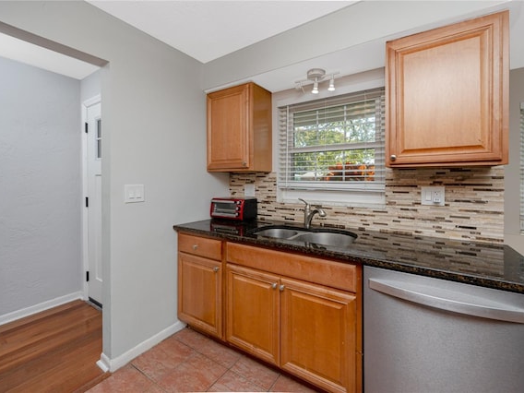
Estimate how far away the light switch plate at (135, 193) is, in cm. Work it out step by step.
Edges: (124, 193), (144, 193)
Physical size ≈ 14.9 cm
Apparent size = 144 - 124 = 20 px
Focal length ≈ 240 px
Depth = focal length · physical size / apparent size = 240 · 14.9 / 20 = 178.8 cm
